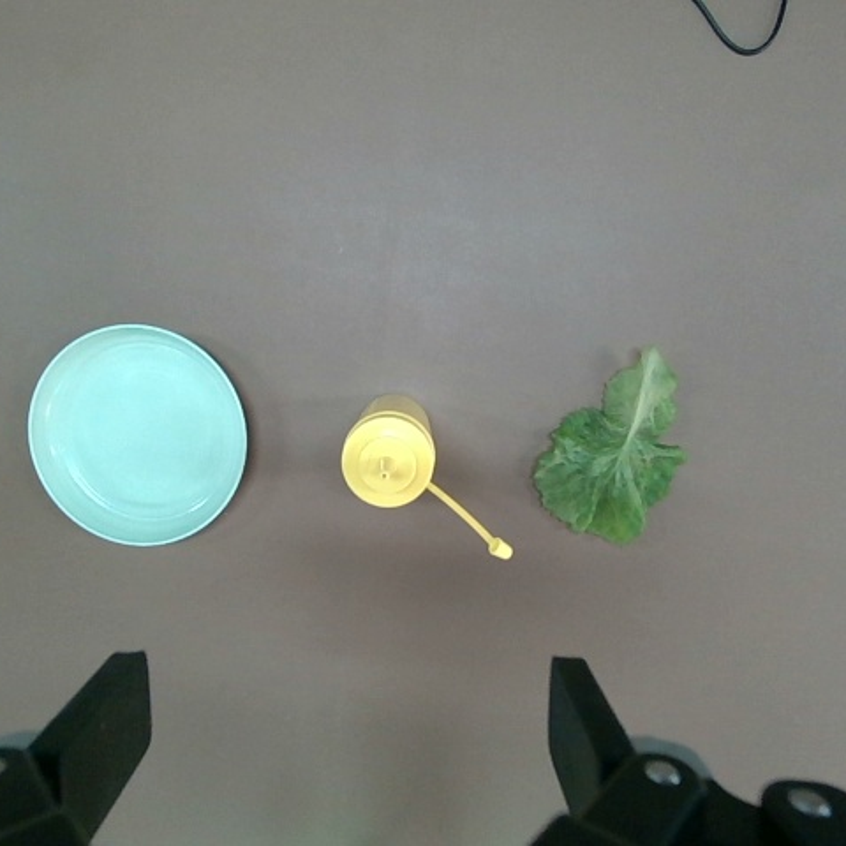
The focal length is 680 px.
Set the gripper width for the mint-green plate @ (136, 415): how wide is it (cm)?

19.6 centimeters

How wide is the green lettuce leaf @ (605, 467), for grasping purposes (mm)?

104 millimeters

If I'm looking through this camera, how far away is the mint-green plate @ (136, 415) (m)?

0.617 meters

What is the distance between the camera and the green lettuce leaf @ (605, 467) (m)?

0.592 meters

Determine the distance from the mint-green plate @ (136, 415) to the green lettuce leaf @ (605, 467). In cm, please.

42.0 centimeters

